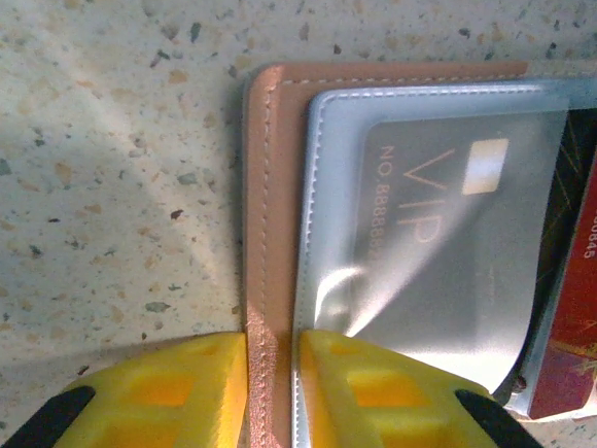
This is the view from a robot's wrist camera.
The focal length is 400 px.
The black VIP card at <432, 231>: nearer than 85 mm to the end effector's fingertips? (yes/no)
Yes
